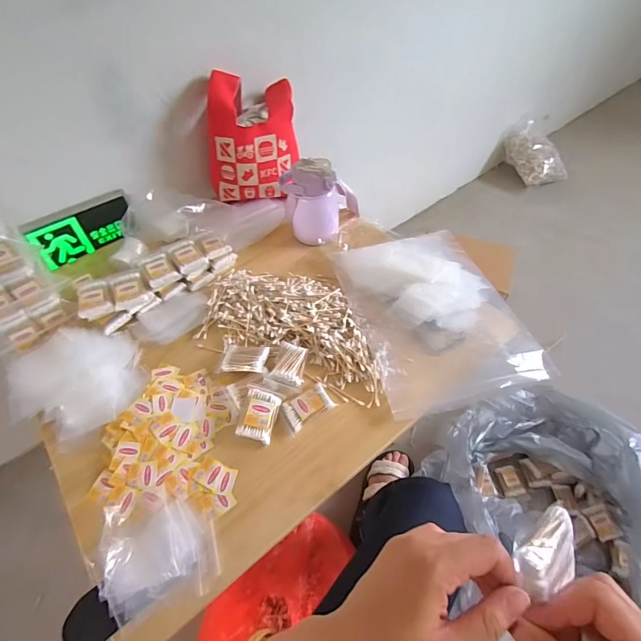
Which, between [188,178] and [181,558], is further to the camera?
[188,178]

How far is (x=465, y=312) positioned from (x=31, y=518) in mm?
1222

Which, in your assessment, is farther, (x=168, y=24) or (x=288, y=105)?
(x=168, y=24)

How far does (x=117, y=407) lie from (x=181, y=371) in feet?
0.371

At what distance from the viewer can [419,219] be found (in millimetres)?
1785

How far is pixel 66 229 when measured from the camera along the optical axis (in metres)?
0.831

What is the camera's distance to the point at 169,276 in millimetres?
744

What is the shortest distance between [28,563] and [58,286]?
2.618 feet

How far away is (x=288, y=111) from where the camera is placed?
882mm

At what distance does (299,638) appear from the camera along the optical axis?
0.241 metres

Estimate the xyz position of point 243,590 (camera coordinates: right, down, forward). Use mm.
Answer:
(-157, 553, 788)

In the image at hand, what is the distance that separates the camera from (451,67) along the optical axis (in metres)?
1.699

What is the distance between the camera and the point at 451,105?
1.768m

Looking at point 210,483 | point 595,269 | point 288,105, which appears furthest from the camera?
point 595,269

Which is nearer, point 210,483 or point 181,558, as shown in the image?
point 181,558

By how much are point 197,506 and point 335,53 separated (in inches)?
73.22

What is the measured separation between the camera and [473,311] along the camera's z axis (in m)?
0.732

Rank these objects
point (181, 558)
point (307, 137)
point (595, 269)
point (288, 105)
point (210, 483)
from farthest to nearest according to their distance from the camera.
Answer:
1. point (307, 137)
2. point (595, 269)
3. point (288, 105)
4. point (210, 483)
5. point (181, 558)

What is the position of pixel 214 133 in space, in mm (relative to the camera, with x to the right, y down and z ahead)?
(-236, -416, 864)

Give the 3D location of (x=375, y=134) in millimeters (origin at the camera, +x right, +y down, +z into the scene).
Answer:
(265, -904, 1880)

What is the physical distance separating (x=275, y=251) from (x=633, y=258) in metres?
1.284

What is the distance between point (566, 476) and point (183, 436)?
0.929m

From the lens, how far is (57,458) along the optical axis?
0.601 meters
